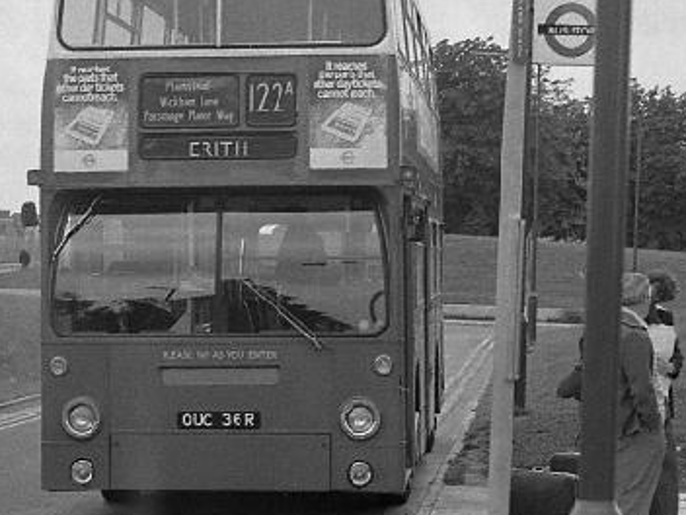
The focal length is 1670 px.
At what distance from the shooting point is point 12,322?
3276cm

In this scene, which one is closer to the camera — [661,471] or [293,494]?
[661,471]

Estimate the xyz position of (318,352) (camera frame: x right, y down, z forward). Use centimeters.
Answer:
(-17, 66, 1164)

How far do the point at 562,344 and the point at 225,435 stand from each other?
27.4 metres

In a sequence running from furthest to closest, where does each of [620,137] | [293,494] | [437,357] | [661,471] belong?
1. [437,357]
2. [293,494]
3. [661,471]
4. [620,137]

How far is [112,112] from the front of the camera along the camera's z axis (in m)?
11.5

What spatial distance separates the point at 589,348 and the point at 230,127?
19.8ft

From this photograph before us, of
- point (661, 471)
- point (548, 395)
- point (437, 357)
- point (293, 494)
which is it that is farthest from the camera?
point (548, 395)

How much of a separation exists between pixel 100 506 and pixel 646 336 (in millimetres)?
5839

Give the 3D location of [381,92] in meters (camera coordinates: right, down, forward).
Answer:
(0.26, -1.14, 11.54)

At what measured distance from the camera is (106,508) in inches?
526

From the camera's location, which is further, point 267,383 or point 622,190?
point 267,383

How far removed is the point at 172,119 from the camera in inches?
454

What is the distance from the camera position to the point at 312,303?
1170cm

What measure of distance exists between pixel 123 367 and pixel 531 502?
116 inches

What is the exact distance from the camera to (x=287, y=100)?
37.9 ft

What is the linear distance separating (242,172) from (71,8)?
68.1 inches

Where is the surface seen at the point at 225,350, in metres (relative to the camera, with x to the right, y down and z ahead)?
(-0.82, 0.64, 11.57)

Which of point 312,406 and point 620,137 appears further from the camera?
point 312,406

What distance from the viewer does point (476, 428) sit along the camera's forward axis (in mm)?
20093

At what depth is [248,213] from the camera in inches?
459

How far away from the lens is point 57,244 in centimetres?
1166

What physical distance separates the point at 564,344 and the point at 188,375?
27.5m
